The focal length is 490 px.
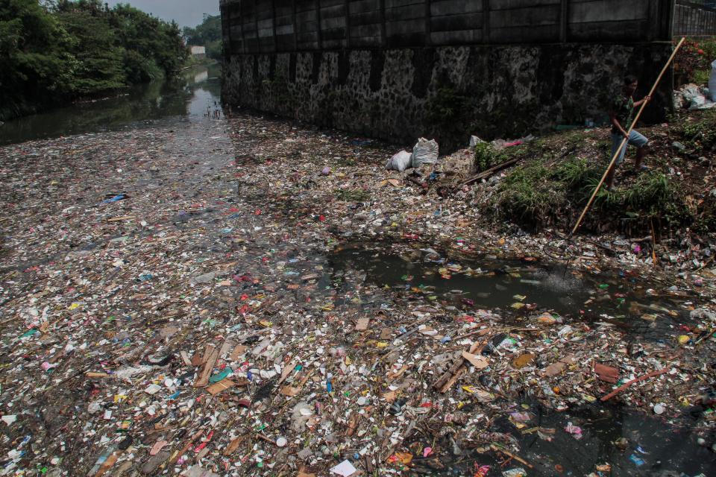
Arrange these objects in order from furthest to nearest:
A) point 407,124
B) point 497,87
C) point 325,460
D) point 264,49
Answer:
point 264,49 → point 407,124 → point 497,87 → point 325,460

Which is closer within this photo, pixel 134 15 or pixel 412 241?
pixel 412 241

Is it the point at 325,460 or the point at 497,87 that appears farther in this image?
the point at 497,87

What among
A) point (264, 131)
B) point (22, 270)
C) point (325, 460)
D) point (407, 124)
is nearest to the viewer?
point (325, 460)

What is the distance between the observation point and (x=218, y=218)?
22.2 feet

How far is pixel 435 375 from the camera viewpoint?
3434mm

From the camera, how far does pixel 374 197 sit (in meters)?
7.08

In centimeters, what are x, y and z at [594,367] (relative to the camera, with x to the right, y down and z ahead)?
(161, 88, 334)

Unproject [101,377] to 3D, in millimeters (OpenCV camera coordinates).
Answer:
(-1965, 1067, 3752)

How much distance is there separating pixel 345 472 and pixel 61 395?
228 centimetres

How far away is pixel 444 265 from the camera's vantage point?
5.08 meters

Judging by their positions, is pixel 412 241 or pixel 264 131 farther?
pixel 264 131

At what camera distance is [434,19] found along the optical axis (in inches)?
348

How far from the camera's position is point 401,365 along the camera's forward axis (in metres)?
3.57

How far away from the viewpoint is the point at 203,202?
295 inches

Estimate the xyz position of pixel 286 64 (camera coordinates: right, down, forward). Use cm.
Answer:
(-211, -517, 1452)

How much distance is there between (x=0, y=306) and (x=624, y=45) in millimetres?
7803

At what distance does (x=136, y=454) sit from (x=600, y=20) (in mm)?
7146

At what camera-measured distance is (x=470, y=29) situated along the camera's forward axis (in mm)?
8195

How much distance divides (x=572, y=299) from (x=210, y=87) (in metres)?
31.1

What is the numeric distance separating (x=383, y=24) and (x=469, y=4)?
8.18 feet

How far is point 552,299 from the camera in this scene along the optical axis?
426 cm

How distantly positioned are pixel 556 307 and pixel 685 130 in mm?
2970
